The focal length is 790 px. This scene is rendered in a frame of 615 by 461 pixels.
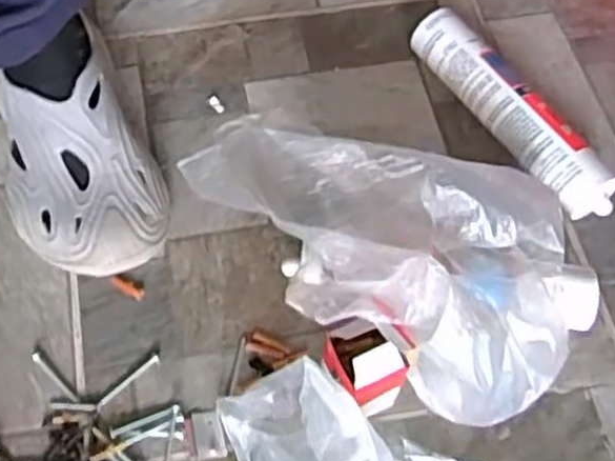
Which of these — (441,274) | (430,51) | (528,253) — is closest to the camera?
(441,274)

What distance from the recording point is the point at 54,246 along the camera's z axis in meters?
0.585

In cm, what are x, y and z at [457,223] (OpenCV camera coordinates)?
(10.2, -0.5, 54.3)

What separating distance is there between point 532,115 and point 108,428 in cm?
42.0

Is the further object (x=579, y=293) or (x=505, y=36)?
(x=505, y=36)

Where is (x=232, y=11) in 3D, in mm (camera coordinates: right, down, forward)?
(-74, -215, 773)

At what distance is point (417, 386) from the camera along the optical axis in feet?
1.848

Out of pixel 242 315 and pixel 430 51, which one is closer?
pixel 242 315

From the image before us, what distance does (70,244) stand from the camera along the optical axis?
0.580 meters

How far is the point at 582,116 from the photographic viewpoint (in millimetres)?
730

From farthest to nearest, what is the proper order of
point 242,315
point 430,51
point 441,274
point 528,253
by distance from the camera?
point 430,51, point 242,315, point 528,253, point 441,274

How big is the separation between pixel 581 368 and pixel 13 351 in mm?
431

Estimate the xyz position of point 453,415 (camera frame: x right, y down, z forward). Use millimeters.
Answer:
(102, 129, 553)

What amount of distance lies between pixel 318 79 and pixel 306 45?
1.81 inches

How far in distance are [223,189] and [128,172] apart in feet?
0.336

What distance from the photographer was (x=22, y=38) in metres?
0.545

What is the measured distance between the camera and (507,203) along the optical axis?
550 millimetres

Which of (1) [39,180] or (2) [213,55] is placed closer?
(1) [39,180]

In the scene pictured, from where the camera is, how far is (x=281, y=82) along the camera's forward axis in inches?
28.33

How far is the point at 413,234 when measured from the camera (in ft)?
1.828

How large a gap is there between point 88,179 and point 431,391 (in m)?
0.298

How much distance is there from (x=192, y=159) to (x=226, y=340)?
14.0 centimetres

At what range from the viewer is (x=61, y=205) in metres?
0.590
